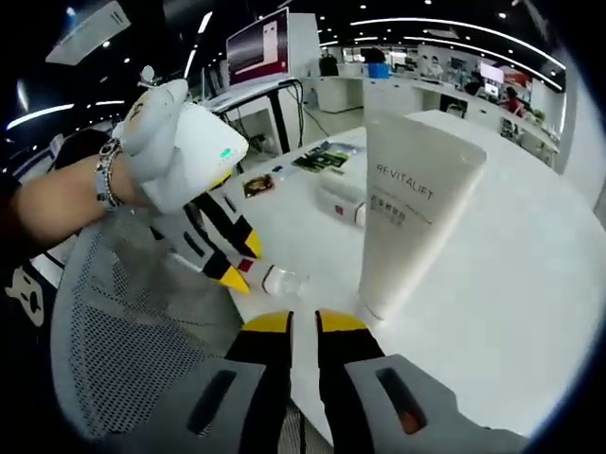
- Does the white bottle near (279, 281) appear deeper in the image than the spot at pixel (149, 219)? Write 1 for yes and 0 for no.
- 1
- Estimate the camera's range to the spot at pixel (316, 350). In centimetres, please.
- I'd estimate 16.8 cm.
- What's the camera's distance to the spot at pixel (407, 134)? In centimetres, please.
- It's about 6.7 cm away.
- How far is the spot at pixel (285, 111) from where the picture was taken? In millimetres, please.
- 1788 mm from the camera.
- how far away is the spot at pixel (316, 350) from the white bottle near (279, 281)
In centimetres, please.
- Somewhere around 8.0 cm.
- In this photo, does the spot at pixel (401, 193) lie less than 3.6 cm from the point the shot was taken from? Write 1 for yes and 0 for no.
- 0
